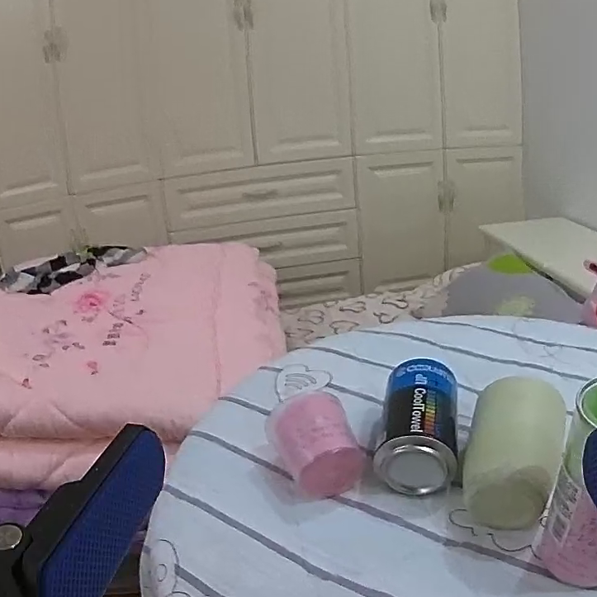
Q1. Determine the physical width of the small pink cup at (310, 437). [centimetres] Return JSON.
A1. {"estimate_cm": 6}

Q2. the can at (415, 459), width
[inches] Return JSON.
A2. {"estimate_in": 2}

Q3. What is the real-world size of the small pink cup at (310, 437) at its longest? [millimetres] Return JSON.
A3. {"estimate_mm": 85}

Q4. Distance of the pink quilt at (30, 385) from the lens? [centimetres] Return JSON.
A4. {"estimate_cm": 78}

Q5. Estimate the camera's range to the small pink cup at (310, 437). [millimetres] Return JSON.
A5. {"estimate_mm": 371}

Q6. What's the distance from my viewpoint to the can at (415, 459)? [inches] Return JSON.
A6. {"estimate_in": 14}

